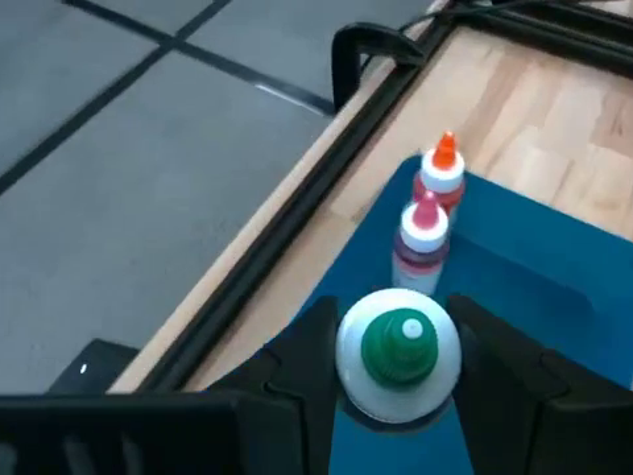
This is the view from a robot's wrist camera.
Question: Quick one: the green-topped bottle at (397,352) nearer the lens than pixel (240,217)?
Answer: Yes.

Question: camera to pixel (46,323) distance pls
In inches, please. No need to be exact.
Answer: 49 inches.

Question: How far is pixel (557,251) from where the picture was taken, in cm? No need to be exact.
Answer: 30 centimetres.

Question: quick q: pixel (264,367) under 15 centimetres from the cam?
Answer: Yes.

